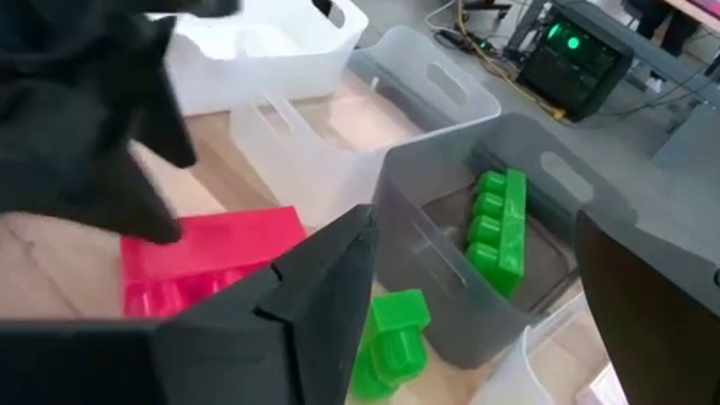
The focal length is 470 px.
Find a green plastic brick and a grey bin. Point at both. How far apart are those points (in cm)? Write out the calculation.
Green plastic brick: pixel (495, 253), depth ≈ 34.7 cm
Grey bin: pixel (434, 167), depth ≈ 38.1 cm
Difference in the image plane ≈ 7.6 cm
Depth difference = 38.1 − 34.7 = 3.4 cm
Straight-line distance = √(difference in the image plane² + depth difference²) = √(7.6² + 3.4²) = 8.3 cm
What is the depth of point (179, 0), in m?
0.17
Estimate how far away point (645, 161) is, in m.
2.85
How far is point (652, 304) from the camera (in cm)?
7.5
